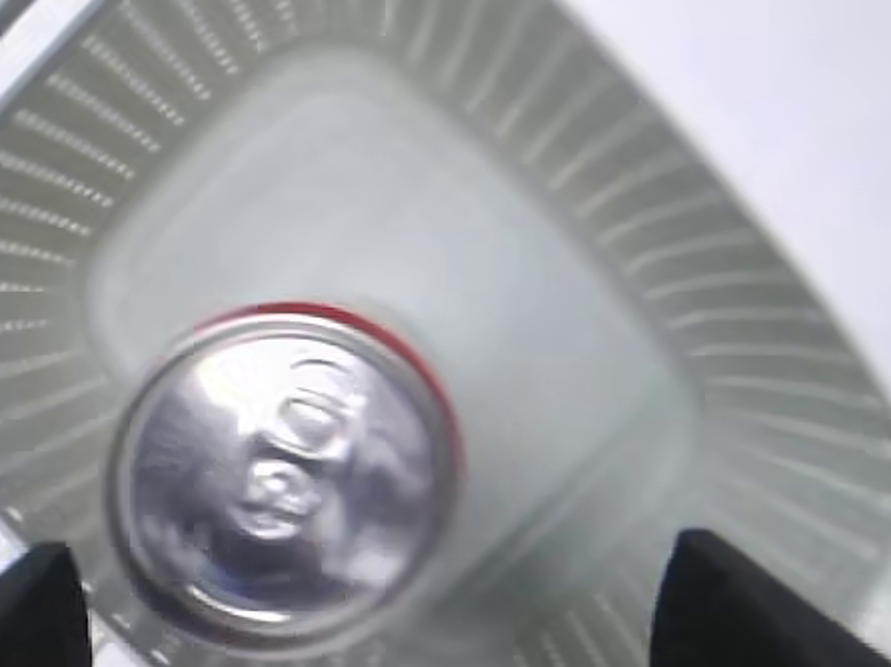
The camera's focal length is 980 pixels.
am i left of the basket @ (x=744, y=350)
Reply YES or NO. YES
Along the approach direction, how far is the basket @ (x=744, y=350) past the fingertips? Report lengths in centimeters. Around 12.3cm
